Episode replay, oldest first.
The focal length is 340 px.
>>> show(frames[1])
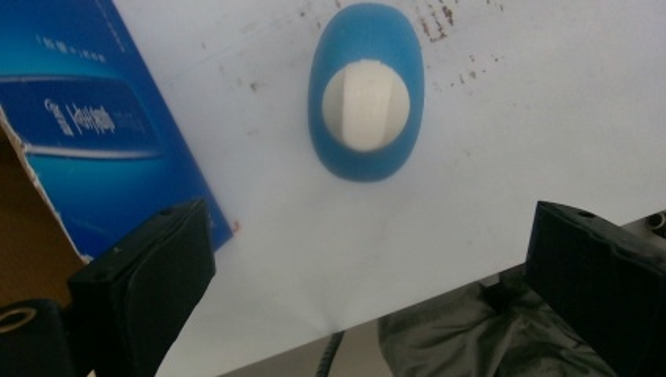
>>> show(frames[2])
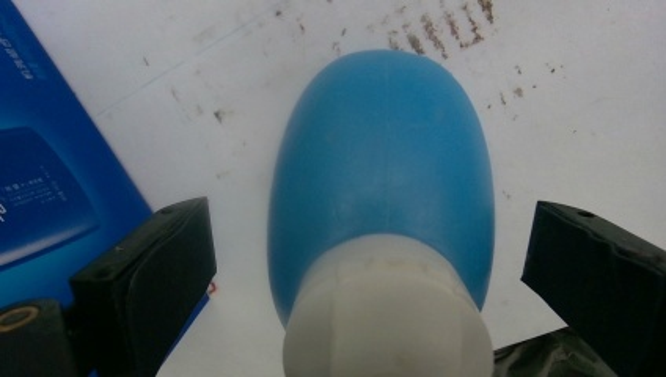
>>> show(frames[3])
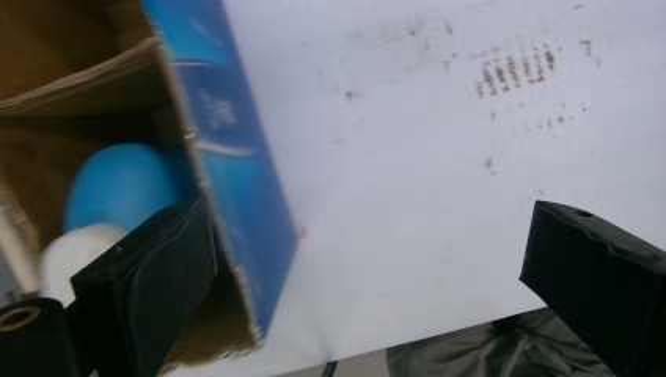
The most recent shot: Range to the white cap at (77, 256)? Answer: 0.120 m.
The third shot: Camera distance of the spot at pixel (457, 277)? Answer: 0.341 m.
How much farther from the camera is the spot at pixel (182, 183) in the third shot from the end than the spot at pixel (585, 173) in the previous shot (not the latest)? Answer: 0.068 m.
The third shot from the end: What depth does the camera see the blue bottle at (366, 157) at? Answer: 0.133 m.
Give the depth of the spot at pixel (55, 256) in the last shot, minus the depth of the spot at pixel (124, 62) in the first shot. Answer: -0.164 m.
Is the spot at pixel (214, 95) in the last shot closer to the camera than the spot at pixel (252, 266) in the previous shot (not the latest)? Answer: Yes.
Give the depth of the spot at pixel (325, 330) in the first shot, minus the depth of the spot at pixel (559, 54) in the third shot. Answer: 0.056 m.
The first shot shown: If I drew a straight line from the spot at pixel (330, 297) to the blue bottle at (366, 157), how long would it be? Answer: 0.248 m.
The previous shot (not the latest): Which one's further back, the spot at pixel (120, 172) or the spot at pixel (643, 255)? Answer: The spot at pixel (120, 172).
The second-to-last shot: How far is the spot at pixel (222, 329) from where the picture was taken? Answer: 0.284 m.
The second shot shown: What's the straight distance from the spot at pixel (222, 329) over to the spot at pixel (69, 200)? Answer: 0.153 m.
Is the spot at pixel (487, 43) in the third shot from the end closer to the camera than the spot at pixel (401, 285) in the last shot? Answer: Yes.
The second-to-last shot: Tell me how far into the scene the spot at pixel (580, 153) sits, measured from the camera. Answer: 0.222 m.
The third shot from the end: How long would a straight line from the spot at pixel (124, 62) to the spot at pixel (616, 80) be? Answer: 0.418 m.
